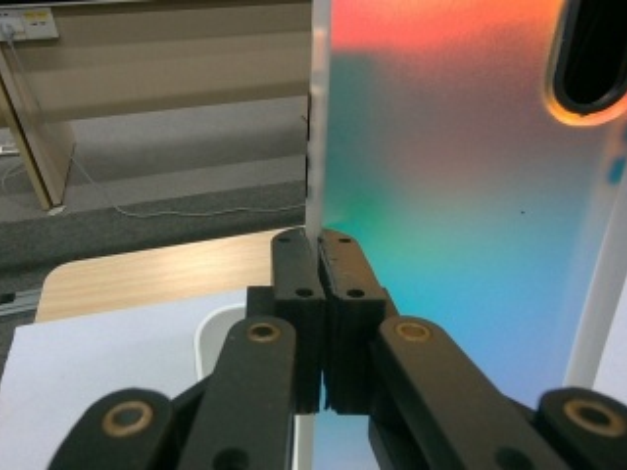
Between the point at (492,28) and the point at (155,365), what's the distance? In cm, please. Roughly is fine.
28
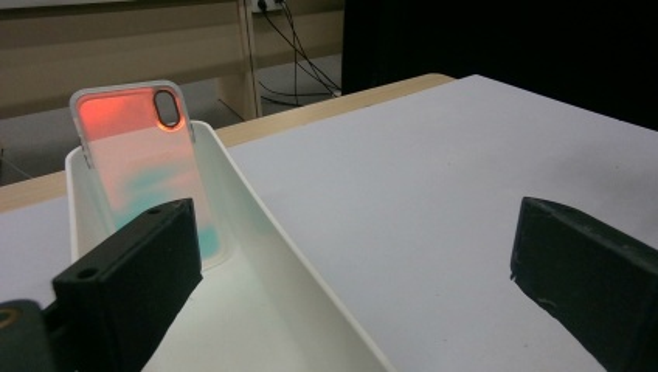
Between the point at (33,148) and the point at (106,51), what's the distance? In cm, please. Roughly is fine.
76
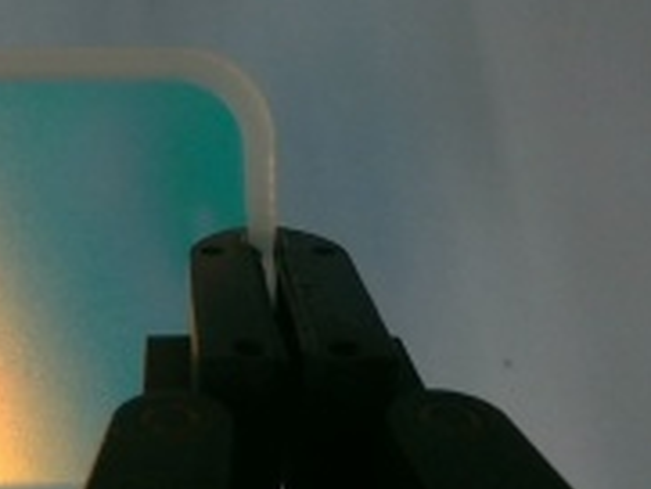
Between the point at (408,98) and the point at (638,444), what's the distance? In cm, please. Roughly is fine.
8
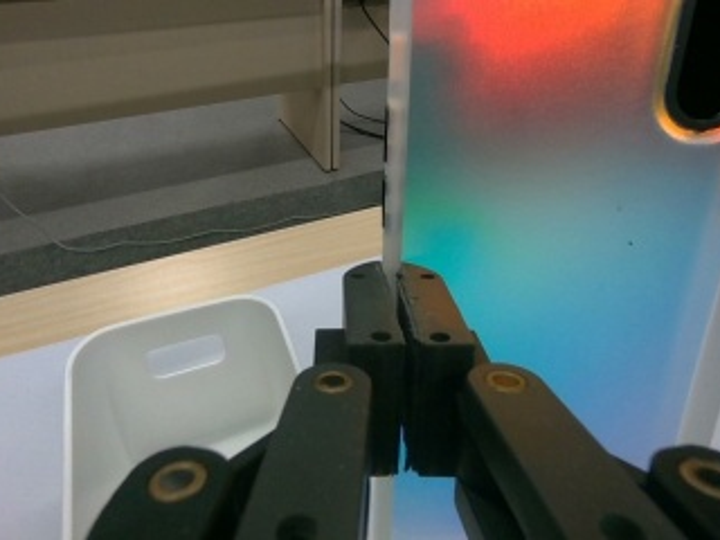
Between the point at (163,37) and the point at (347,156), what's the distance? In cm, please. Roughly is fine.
80
